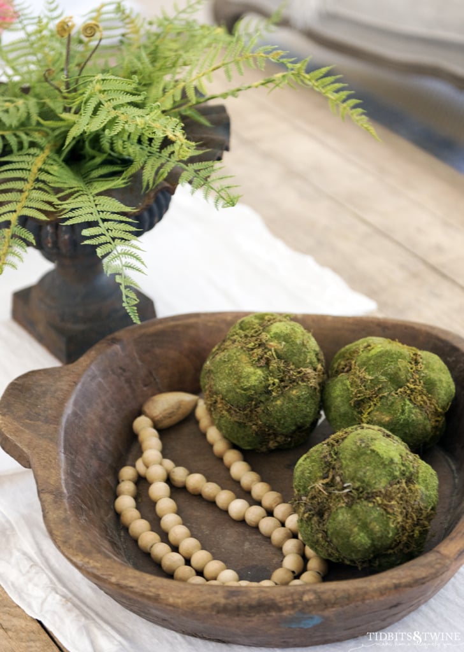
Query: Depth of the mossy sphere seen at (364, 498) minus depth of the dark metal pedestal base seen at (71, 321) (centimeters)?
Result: Approximately -29.0 centimetres
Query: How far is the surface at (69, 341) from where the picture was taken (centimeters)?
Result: Approximately 102.9 centimetres
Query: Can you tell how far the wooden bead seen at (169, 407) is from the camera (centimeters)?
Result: Approximately 91.0 centimetres
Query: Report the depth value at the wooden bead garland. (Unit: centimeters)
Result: Approximately 85.0 centimetres
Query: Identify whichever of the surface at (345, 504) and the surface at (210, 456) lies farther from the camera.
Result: The surface at (210, 456)
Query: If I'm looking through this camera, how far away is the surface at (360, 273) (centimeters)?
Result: Approximately 123.4 centimetres
